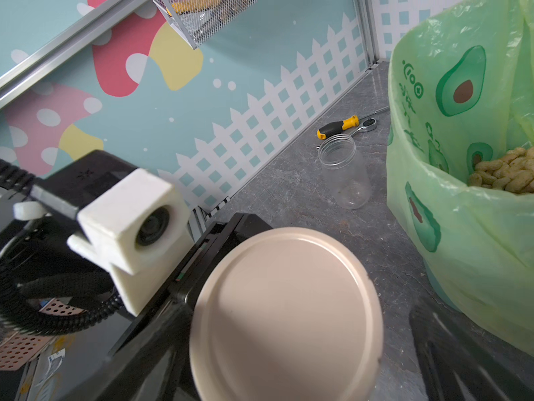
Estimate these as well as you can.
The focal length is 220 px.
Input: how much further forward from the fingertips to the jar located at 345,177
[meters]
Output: Roughly 0.285 m.
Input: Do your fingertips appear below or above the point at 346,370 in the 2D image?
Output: Above.
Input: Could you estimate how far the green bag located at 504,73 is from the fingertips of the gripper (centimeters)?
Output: Roughly 28.8 cm.
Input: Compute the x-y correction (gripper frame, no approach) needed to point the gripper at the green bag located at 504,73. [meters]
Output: 0.202 m right and 0.089 m up.
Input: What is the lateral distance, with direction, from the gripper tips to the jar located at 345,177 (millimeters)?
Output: 82 mm right.
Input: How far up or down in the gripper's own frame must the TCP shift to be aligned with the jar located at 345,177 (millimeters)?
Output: 56 mm down.
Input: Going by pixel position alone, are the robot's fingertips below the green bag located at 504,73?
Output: Yes.
